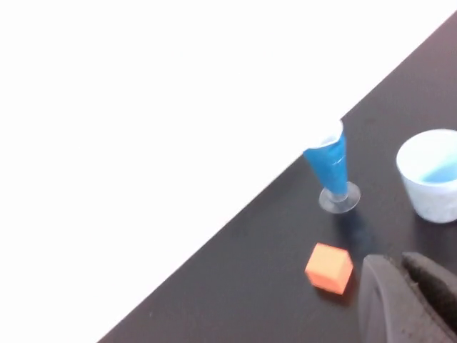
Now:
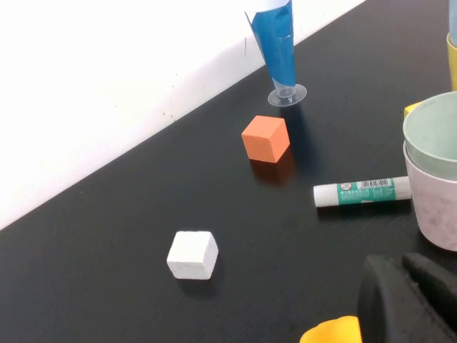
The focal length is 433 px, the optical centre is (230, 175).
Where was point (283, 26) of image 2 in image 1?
[336, 154]
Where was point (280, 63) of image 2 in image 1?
[334, 180]
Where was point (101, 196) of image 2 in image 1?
[171, 321]
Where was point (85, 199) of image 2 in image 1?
[156, 324]
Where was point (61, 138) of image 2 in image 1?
[128, 269]
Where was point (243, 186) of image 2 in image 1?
[312, 322]
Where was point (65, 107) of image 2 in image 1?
[129, 243]
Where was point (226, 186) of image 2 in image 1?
[294, 321]
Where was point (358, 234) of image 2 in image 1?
out of view
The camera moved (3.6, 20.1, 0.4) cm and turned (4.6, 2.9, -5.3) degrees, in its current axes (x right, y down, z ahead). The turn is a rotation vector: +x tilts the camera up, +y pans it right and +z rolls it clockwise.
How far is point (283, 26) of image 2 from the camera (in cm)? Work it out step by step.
Match in image 1: (336, 154)
Lens distortion: small
Corrected for the turn = (336, 154) rotated by (-4.6, -2.9, 5.3) degrees = (313, 198)
Parallax in y = 198 - 26 = 172 px
Pixels from centre = 198 - 175 = 23 px
Depth = (focal length × move down - pixels from centre × move ahead) / parallax = (433 × 20.1 - 23 × 0.4) / 172 = (8703.3 - 9.2) / 172 = 8694.1 / 172 = 50.5 cm
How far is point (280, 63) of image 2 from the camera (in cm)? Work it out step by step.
Match in image 1: (334, 180)
Lens distortion: small
Corrected for the turn = (334, 180) rotated by (-4.6, -2.9, 5.3) degrees = (309, 223)
Parallax in y = 223 - 63 = 160 px
Pixels from centre = 223 - 175 = 48 px
Depth = (focal length × move down - pixels from centre × move ahead) / parallax = (433 × 20.1 - 48 × 0.4) / 160 = (8703.3 - 19.2) / 160 = 8684.1 / 160 = 54.3 cm
